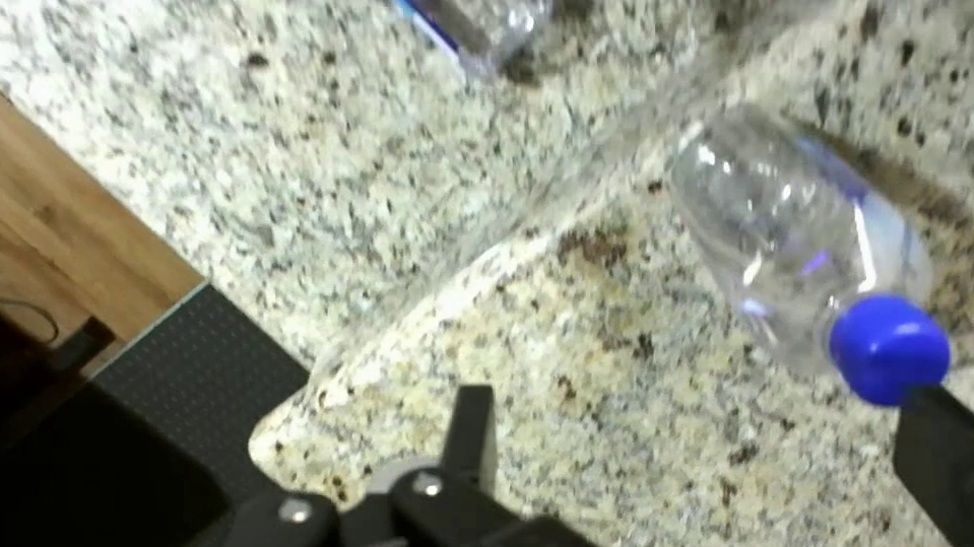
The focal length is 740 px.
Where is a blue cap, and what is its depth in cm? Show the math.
Position in the image: (889, 344)
Edge pixels: (844, 378), (931, 319)
Size in the image = √((931 − 844)² + (378 − 319)²) = 105 px
True size ≈ 2.9 cm
Depth = focal length × true size ÷ size in the image = 740 × 2.9 ÷ 105 = 20.4 cm
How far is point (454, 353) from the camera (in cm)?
41.0
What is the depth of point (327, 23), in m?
0.43
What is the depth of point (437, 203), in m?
0.49
